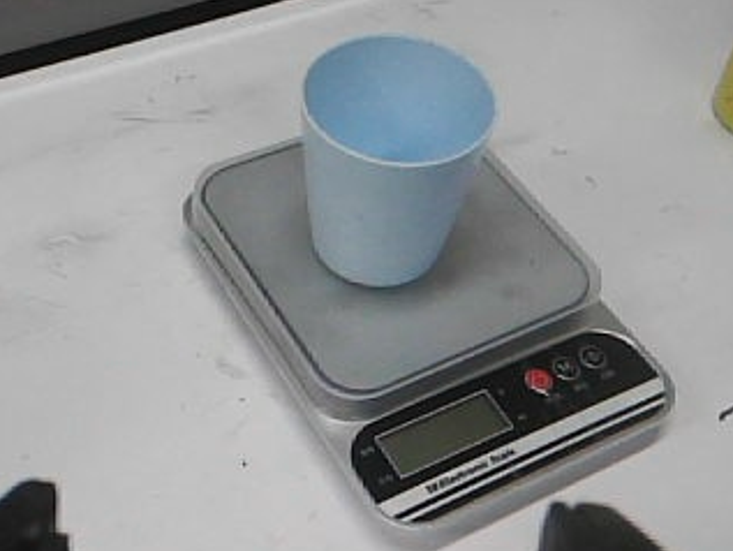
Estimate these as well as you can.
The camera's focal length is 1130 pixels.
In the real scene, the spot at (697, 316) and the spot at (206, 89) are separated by 27.8 cm, point to point.
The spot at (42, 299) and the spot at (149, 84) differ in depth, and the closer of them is the spot at (42, 299).
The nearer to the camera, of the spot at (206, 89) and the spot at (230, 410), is the spot at (230, 410).
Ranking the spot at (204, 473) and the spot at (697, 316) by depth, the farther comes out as the spot at (697, 316).
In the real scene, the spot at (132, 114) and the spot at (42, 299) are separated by 13.1 cm, point to point.
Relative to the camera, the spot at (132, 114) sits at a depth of 59.0 cm.
